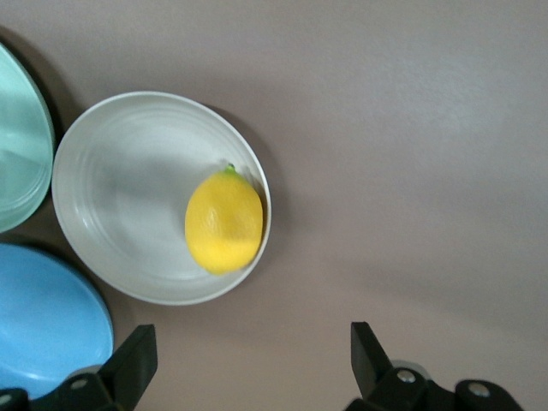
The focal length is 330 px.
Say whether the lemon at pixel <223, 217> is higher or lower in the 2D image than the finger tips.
higher
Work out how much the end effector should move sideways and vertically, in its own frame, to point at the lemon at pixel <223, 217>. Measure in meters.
left: 0.028 m; up: 0.041 m
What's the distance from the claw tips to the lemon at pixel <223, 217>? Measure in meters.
0.108 m
